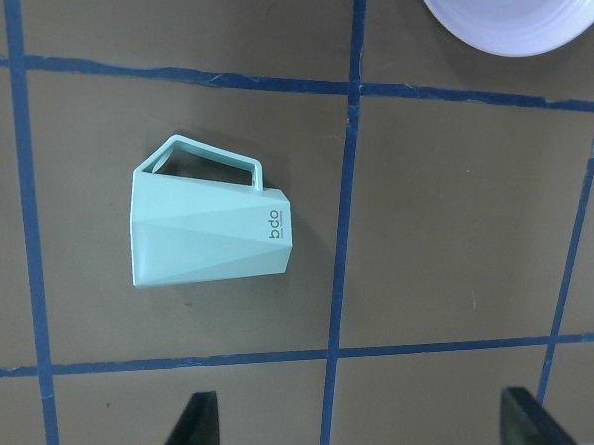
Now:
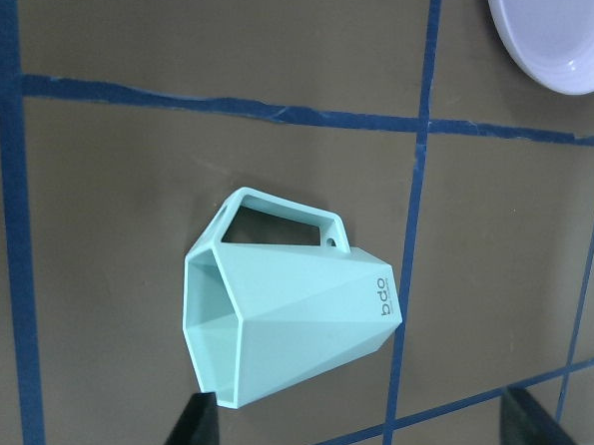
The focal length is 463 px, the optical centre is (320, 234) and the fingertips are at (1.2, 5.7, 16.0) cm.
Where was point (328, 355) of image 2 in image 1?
[216, 261]
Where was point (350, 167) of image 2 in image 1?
[282, 123]
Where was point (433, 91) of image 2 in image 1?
[364, 58]
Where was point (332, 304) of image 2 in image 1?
[219, 223]
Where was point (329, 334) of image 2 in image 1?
[215, 244]
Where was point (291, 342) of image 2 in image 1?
[177, 245]
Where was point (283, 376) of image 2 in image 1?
[172, 270]
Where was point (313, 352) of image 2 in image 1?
[200, 256]
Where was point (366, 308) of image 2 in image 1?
[254, 230]
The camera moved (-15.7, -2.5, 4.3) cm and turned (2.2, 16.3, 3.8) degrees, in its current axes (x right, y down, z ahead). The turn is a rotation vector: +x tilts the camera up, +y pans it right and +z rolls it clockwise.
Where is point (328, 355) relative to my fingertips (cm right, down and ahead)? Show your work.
Match in image 1: (216, 261)
Lens distortion: small
With the camera's turn undone = (216, 261) rotated by (-2.2, -16.3, -3.8) degrees = (66, 296)
Disparity in x = 66 − 328 = -262 px
Pixels from centre = 66 − 320 = -254 px
Depth = (focal length × move right − pixels from centre × move ahead) ÷ disparity = (463 × (-15.7) − (-254) × 4.3) ÷ (-262) = (-7269.1 − (-1092.2)) ÷ (-262) = -6176.9 ÷ (-262) = 23.6 cm
Right of the camera = (x − centre x) × depth ÷ focal length = (328 − 320) × 23.6 ÷ 463 = 0.4 cm
Down from the camera = (y − centre y) × depth ÷ focal length = (355 − 234) × 23.6 ÷ 463 = 6.2 cm
From the fingertips = (right, down, depth) − fingertips = (0.4, 6.2, 23.6) − (1.2, 5.7, 16.0) = (-0.8, 0.5, 7.6) cm
Would the fingertips close on that exact spot? no
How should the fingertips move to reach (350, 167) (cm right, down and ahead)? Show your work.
Match in image 1: (282, 123)
Lens distortion: small
With the camera's turn undone = (282, 123) rotated by (-2.2, -16.3, -3.8) degrees = (136, 142)
Disparity in x = 136 − 350 = -214 px
Pixels from centre = 136 − 320 = -184 px
Depth = (focal length × move right − pixels from centre × move ahead) ÷ disparity = (463 × (-15.7) − (-184) × 4.3) ÷ (-214) = (-7269.1 − (-791.2)) ÷ (-214) = -6477.9 ÷ (-214) = 30.3 cm
Right of the camera = (x − centre x) × depth ÷ focal length = (350 − 320) × 30.3 ÷ 463 = 2.0 cm
Down from the camera = (y − centre y) × depth ÷ focal length = (167 − 234) × 30.3 ÷ 463 = -4.4 cm
From the fingertips = (right, down, depth) − fingertips = (2.0, -4.4, 30.3) − (1.2, 5.7, 16.0) = (0.8, -10.1, 14.3) cm
Would the fingertips close on that exact spot? no
